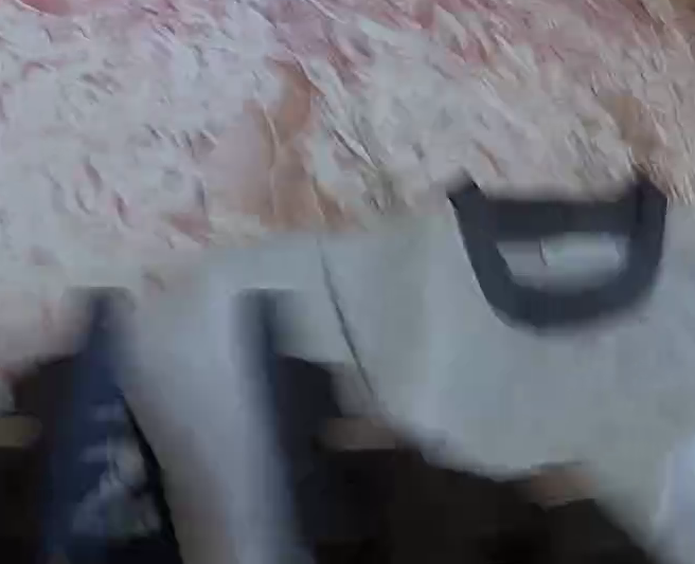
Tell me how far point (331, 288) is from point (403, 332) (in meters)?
0.03

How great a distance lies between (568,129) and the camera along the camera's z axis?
0.31 meters

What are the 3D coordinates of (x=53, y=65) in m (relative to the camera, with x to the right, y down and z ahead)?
(-0.086, -0.064, 0.172)

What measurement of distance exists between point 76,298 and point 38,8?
0.10 meters

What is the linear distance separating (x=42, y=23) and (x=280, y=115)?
0.09 m

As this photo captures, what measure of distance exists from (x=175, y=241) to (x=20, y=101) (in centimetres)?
6.1

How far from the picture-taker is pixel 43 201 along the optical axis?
15.9cm

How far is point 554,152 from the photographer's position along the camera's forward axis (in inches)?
11.75

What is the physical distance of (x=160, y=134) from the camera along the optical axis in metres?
0.19

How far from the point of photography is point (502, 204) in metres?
0.26

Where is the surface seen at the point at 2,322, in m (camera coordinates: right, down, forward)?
(-0.082, 0.012, 0.142)

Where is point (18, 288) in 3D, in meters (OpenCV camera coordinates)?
(-0.080, 0.004, 0.147)

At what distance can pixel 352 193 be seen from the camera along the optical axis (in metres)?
0.22

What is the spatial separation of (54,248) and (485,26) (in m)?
0.25

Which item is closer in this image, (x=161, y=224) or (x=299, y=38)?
(x=161, y=224)

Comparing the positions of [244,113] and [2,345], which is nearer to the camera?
[2,345]

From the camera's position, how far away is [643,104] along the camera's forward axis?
0.37 metres

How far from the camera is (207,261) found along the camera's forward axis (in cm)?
18.1

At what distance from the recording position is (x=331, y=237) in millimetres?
208

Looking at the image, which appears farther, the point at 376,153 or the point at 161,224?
the point at 376,153
